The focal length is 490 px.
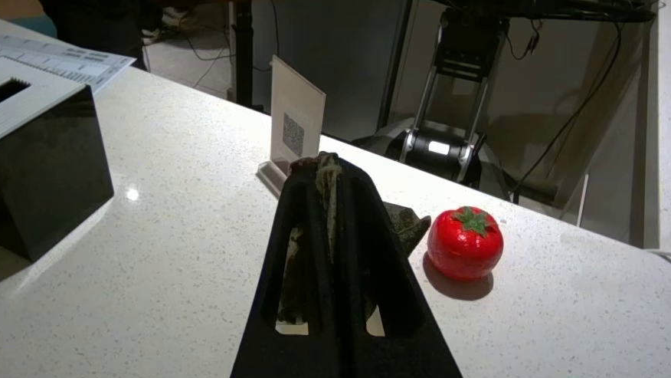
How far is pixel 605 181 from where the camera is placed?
1158 mm

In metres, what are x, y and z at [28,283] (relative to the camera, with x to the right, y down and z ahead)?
(-0.323, 0.099, 0.485)

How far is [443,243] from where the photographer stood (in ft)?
1.735

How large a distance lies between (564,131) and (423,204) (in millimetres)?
1266

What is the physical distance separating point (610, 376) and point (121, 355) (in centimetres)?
46.1

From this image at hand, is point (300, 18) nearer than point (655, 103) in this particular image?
No

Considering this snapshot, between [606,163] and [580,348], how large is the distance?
840mm

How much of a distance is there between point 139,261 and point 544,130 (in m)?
1.578

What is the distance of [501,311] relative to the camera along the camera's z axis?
1.734 ft

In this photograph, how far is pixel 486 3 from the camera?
1.278 meters

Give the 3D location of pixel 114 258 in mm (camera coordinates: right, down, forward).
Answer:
(-246, 77, 525)

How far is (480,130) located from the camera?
1848mm

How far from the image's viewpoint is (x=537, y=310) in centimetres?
53.3

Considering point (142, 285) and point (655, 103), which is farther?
point (655, 103)

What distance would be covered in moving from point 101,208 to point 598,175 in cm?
116.5

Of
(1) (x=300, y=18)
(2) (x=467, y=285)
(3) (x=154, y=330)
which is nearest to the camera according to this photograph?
(3) (x=154, y=330)

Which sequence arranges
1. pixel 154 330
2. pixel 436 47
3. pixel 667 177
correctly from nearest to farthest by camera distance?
1. pixel 154 330
2. pixel 667 177
3. pixel 436 47

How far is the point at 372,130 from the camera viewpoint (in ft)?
6.445

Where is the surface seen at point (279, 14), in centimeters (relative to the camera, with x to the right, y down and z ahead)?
(-20.2, -62.5, 176.7)

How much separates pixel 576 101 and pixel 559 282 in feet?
4.218

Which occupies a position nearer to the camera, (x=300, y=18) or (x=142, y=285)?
(x=142, y=285)

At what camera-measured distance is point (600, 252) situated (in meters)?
0.610

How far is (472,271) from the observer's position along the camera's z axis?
1.723ft
